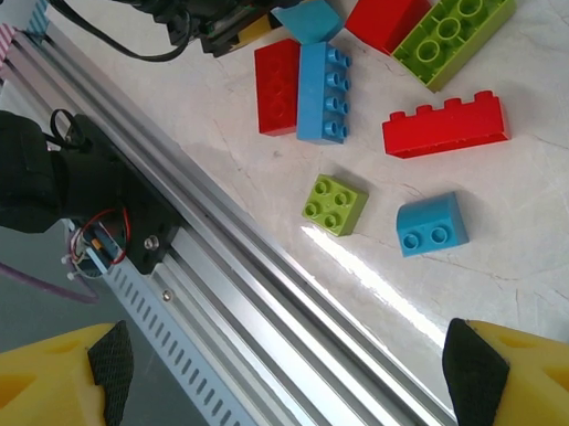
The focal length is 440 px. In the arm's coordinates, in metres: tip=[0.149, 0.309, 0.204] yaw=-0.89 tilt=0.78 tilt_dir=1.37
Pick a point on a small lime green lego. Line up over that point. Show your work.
Small lime green lego: pixel (335, 204)
Spot straight below the gripper: (461, 269)
Offset right in the image: about -0.070 m
Offset up in the image: about 0.040 m
Image right, in the arm's axes = (cos(yaw), sin(yaw)) = (cos(-0.89), sin(-0.89)) = (0.629, -0.777)
Image up, in the arm's axes = (-sin(yaw), cos(yaw)) = (0.777, 0.629)
Move = offset right * image right + offset up * image up = -0.070 * (0.629, -0.777) + 0.040 * (0.777, 0.629) = (-0.013, 0.080) m
Goal = tip + move = (0.149, 0.309) + (-0.013, 0.080) = (0.136, 0.389) m
Length of the move = sqrt((-0.013)^2 + 0.080^2) = 0.081 m
Lined up to begin with (within 0.02 m)? 0.081 >= 0.02, so no
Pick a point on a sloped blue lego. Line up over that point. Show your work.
Sloped blue lego: pixel (431, 224)
Spot straight below the gripper: (461, 269)
Offset right in the image: about -0.008 m
Offset up in the image: about 0.026 m
Image right, in the arm's axes = (cos(yaw), sin(yaw)) = (cos(-0.89), sin(-0.89)) = (0.629, -0.777)
Image up, in the arm's axes = (-sin(yaw), cos(yaw)) = (0.777, 0.629)
Move = offset right * image right + offset up * image up = -0.008 * (0.629, -0.777) + 0.026 * (0.777, 0.629) = (0.015, 0.023) m
Goal = tip + move = (0.149, 0.309) + (0.015, 0.023) = (0.164, 0.332) m
Length of the move = sqrt(0.015^2 + 0.023^2) = 0.027 m
Lined up to begin with (within 0.02 m)? 0.027 >= 0.02, so no
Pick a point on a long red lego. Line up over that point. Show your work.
Long red lego: pixel (445, 125)
Spot straight below the gripper: (461, 269)
Offset right in the image: about 0.003 m
Offset up in the image: about 0.080 m
Image right, in the arm's axes = (cos(yaw), sin(yaw)) = (cos(-0.89), sin(-0.89)) = (0.629, -0.777)
Image up, in the arm's axes = (-sin(yaw), cos(yaw)) = (0.777, 0.629)
Move = offset right * image right + offset up * image up = 0.003 * (0.629, -0.777) + 0.080 * (0.777, 0.629) = (0.064, 0.048) m
Goal = tip + move = (0.149, 0.309) + (0.064, 0.048) = (0.213, 0.357) m
Length of the move = sqrt(0.064^2 + 0.048^2) = 0.080 m
Lined up to begin with (within 0.02 m)? 0.080 >= 0.02, so no
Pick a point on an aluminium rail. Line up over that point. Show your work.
Aluminium rail: pixel (263, 290)
Spot straight below the gripper: (461, 269)
Offset right in the image: about -0.146 m
Offset up in the image: about -0.021 m
Image right, in the arm's axes = (cos(yaw), sin(yaw)) = (cos(-0.89), sin(-0.89)) = (0.629, -0.777)
Image up, in the arm's axes = (-sin(yaw), cos(yaw)) = (0.777, 0.629)
Move = offset right * image right + offset up * image up = -0.146 * (0.629, -0.777) + (-0.021) * (0.777, 0.629) = (-0.108, 0.100) m
Goal = tip + move = (0.149, 0.309) + (-0.108, 0.100) = (0.041, 0.409) m
Length of the move = sqrt((-0.108)^2 + 0.100^2) = 0.147 m
Lined up to begin with (within 0.02 m)? 0.147 >= 0.02, so no
